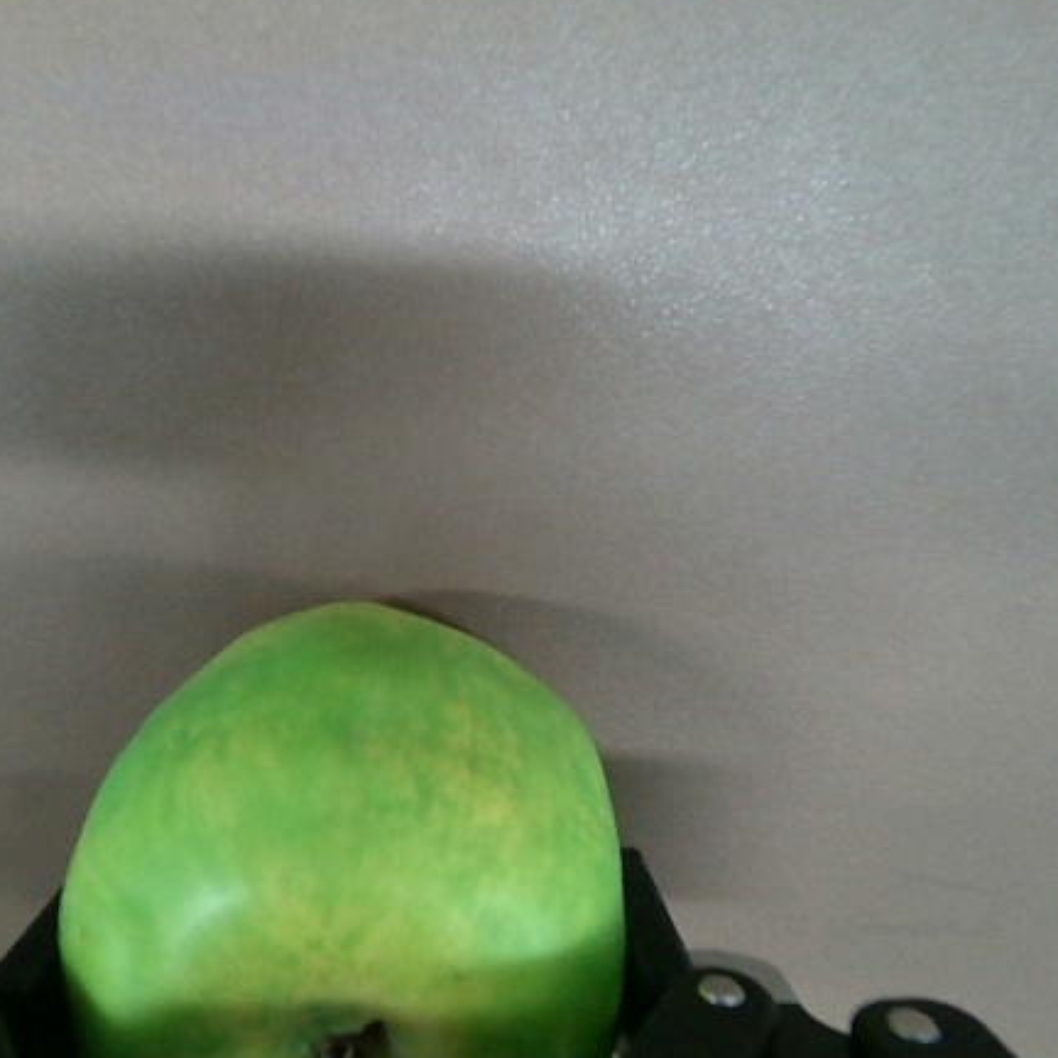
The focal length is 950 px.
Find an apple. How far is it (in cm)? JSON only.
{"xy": [339, 907], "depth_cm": 10.2}
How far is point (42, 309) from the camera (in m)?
0.15
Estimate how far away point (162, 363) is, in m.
0.15
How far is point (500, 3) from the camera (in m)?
0.13
